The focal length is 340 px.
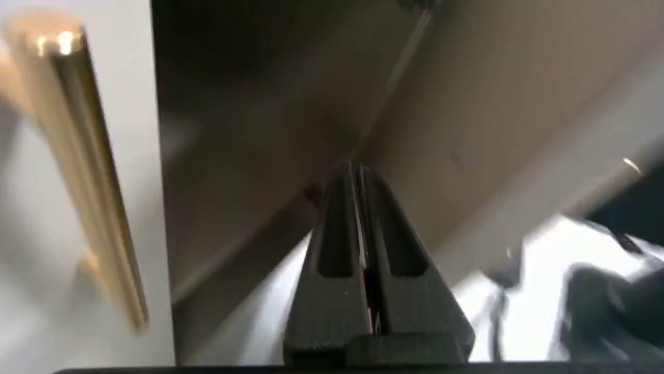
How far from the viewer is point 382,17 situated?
459 mm

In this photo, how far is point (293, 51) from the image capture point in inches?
21.41

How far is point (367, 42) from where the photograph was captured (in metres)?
0.487

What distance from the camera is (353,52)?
50.5 cm

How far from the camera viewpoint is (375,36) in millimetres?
478

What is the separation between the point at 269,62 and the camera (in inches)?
22.60
